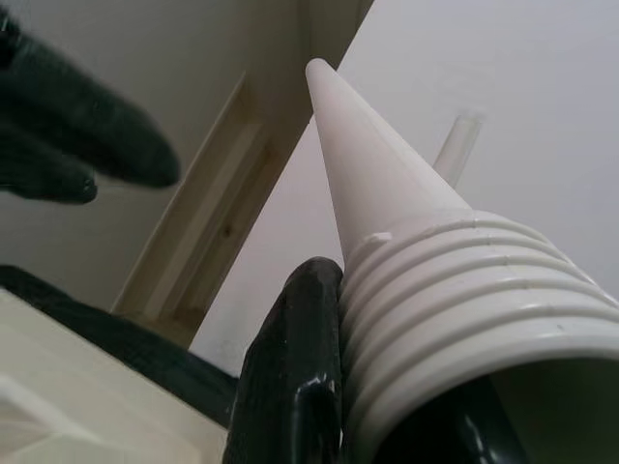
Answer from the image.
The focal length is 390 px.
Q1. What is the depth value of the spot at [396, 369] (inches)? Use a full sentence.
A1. In this image, the depth of the spot at [396, 369] is roughly 2.2 in.

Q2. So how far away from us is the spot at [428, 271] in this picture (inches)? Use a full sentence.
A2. In camera coordinates, the spot at [428, 271] has a depth of 2.3 in.

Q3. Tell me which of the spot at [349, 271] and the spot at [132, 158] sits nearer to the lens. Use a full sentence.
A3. Of the spot at [349, 271] and the spot at [132, 158], the camera is closer to the spot at [349, 271].

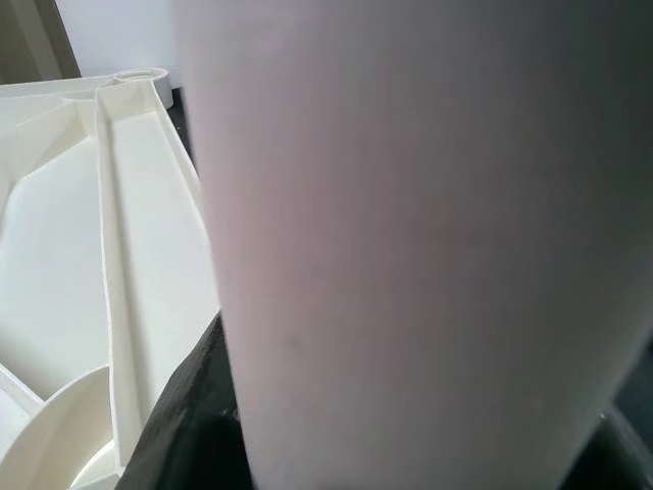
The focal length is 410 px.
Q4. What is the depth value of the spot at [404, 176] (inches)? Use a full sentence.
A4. In this image, the depth of the spot at [404, 176] is roughly 1.9 in.

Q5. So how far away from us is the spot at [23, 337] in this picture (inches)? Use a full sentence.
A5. In camera coordinates, the spot at [23, 337] has a depth of 6.5 in.

